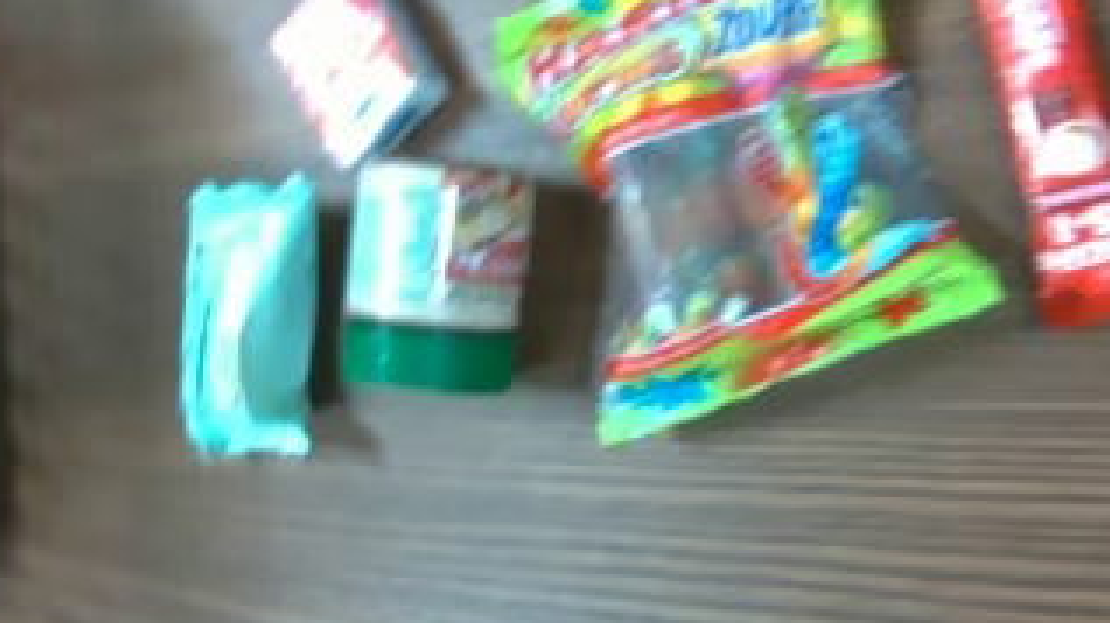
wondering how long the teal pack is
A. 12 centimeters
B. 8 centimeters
A.
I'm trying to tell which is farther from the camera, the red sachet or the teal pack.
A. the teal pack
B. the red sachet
A.
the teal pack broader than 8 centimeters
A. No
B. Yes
A.
